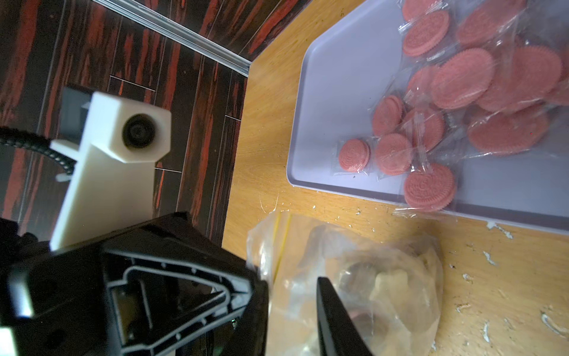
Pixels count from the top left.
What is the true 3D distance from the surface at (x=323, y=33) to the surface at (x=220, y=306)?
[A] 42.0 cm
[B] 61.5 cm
A
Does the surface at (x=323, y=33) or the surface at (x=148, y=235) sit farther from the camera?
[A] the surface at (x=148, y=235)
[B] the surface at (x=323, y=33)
B
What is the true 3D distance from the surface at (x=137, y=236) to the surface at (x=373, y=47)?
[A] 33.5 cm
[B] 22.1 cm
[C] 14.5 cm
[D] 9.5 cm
A
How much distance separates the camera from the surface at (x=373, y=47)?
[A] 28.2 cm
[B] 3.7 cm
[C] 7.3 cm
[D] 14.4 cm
A
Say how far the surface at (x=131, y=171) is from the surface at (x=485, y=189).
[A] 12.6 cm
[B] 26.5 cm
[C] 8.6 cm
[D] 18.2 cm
B
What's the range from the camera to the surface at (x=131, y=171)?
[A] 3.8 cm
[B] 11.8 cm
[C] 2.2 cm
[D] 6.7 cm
B
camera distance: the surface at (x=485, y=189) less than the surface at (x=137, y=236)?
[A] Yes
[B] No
B
